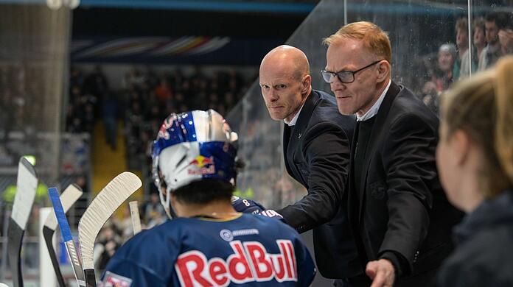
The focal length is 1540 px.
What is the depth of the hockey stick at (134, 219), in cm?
421.9
